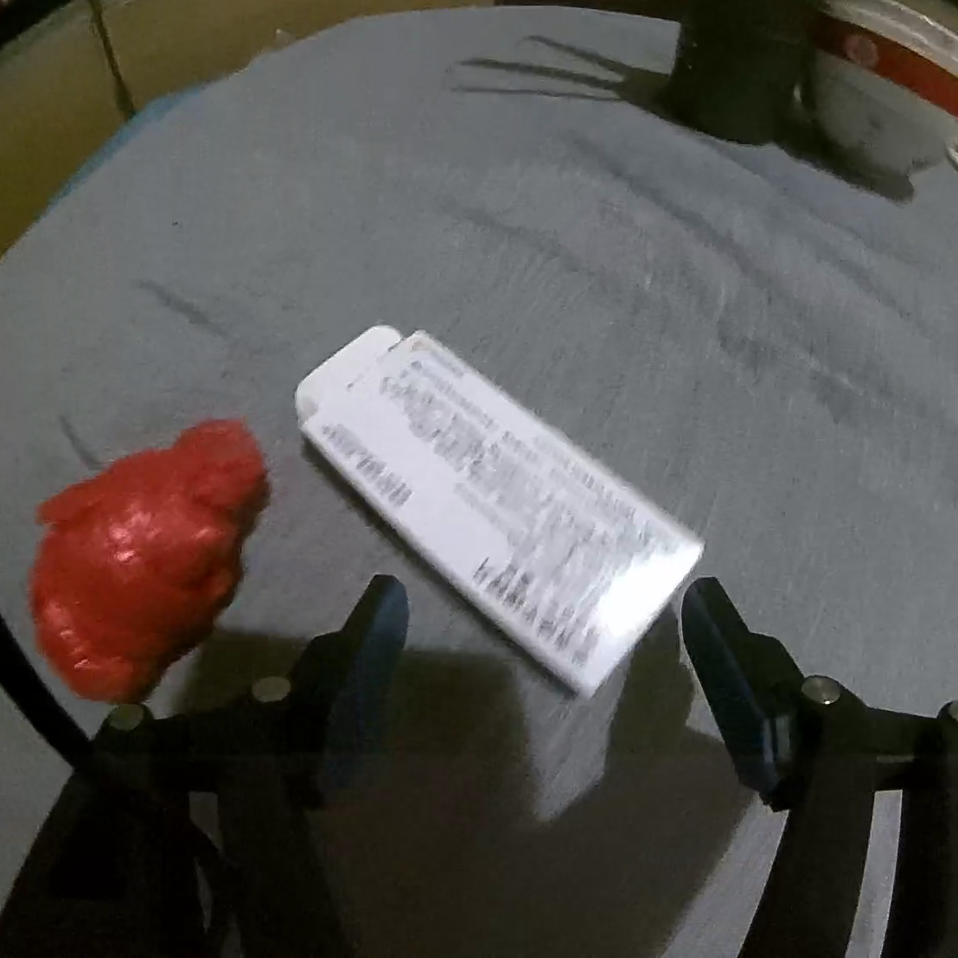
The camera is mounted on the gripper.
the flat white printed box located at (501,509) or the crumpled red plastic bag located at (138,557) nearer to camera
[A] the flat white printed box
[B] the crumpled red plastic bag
[B] the crumpled red plastic bag
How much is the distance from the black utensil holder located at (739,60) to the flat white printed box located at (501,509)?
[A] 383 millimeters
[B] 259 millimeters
[B] 259 millimeters
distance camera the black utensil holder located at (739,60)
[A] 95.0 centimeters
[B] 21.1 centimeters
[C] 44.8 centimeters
[B] 21.1 centimeters
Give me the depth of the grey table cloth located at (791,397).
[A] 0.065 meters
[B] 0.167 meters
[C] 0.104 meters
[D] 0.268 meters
[B] 0.167 meters
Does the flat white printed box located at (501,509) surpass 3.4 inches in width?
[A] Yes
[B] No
[B] No
